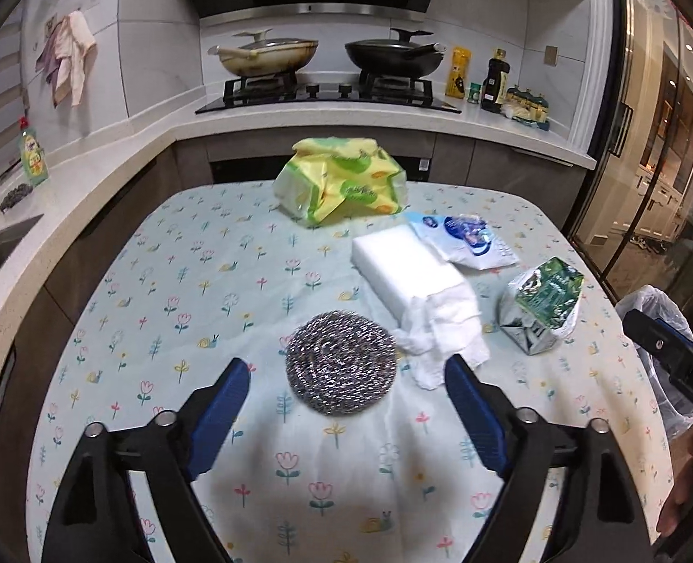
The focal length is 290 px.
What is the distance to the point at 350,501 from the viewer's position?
142 mm

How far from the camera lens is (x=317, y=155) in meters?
0.316

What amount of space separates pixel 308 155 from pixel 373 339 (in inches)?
9.25

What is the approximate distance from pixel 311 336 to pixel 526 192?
88.5 cm

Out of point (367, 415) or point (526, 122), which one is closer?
point (367, 415)

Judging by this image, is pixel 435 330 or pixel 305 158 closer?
pixel 435 330

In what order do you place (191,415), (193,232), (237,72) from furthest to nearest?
(237,72) > (193,232) > (191,415)

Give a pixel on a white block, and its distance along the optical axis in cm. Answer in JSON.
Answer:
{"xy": [404, 266], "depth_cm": 24.9}

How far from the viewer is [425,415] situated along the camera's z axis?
0.185 meters

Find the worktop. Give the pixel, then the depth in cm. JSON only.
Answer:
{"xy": [181, 303], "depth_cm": 25.5}

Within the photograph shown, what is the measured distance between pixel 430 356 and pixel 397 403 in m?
0.043

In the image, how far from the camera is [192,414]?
7.3 centimetres

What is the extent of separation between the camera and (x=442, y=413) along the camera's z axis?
0.609 feet

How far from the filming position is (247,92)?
724 millimetres

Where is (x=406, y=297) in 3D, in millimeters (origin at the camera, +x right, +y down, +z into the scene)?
(48, 12, 226)

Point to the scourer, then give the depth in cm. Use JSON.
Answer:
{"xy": [342, 361], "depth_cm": 18.0}

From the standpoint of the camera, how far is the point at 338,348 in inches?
7.35

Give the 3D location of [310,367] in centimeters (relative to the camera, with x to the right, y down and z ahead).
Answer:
(-2.3, 5.5, 17.8)

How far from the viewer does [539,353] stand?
0.715 feet

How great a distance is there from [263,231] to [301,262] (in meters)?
0.082
